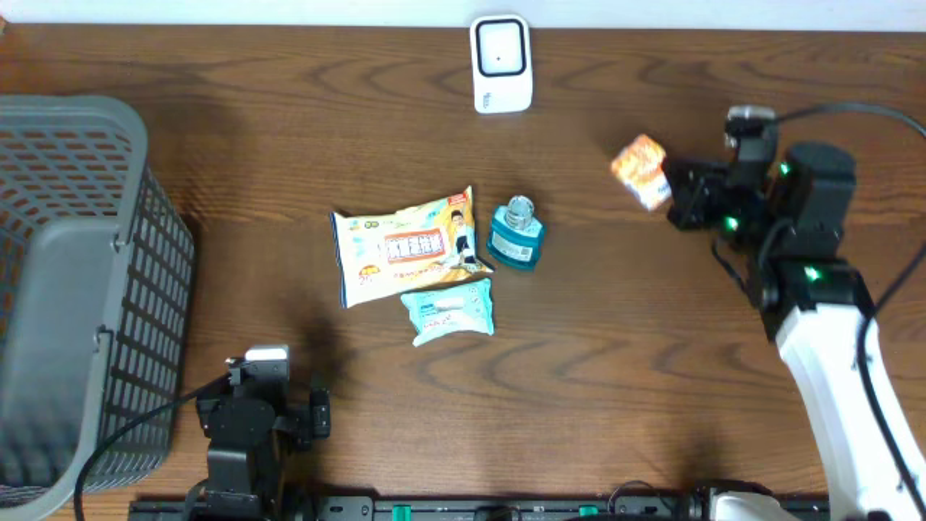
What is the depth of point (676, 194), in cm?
73.7
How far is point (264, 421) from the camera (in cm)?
59.9
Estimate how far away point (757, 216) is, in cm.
63.8
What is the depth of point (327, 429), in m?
0.76
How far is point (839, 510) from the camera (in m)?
0.46
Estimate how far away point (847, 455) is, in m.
0.46
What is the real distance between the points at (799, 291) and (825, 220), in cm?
7.5
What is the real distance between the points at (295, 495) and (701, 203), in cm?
52.0
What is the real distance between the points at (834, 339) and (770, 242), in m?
0.13
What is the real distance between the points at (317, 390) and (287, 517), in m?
0.13
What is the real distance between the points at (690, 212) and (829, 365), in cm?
22.8
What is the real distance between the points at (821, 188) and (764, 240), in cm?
8.5
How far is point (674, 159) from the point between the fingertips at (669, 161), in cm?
1.7
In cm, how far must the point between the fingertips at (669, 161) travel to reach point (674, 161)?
1.7
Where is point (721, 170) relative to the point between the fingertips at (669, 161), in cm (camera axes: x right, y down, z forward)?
3.1, 2.0, -7.4
